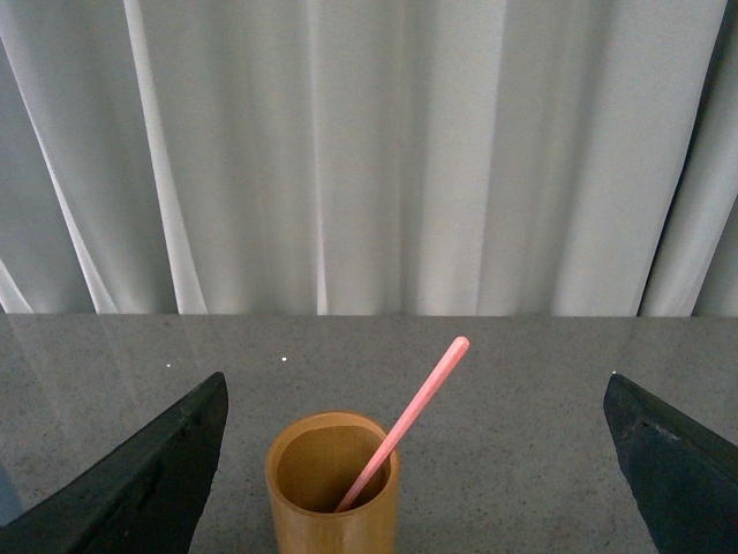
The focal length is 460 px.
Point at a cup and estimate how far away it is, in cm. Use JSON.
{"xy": [316, 458], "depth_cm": 31.6}
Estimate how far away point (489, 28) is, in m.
0.462
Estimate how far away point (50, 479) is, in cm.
42.8
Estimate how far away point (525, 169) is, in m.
0.551
